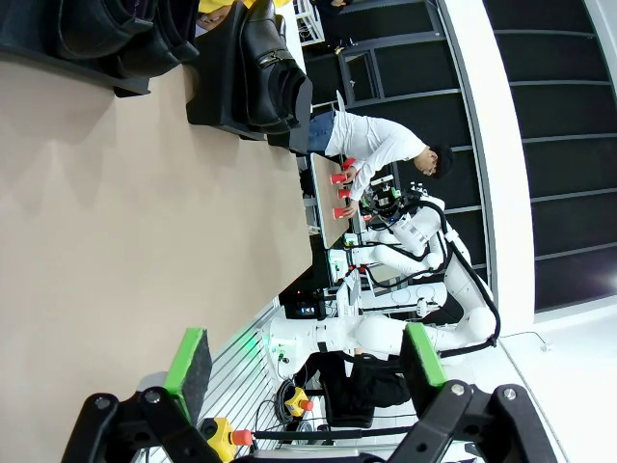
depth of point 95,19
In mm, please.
191
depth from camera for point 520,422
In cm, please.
8.1
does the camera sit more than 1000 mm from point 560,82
Yes.
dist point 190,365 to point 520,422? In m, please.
0.113
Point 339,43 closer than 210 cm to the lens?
No.
